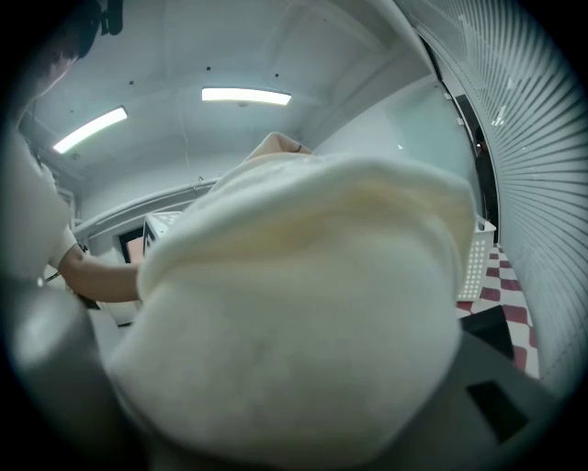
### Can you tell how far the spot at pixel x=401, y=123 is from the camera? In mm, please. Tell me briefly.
Measured from the camera, the spot at pixel x=401, y=123 is 1312 millimeters away.

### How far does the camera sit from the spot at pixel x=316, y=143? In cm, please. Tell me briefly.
The camera is separated from the spot at pixel x=316, y=143 by 280.8 centimeters.

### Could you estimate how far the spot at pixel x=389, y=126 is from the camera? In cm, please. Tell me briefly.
The spot at pixel x=389, y=126 lies at roughly 146.7 centimeters from the camera.

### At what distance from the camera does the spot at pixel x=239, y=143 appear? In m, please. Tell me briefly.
Looking through the camera, the spot at pixel x=239, y=143 is about 2.570 meters away.

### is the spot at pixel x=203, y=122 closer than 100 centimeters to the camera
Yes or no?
No

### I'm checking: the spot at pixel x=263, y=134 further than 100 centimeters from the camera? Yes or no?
Yes

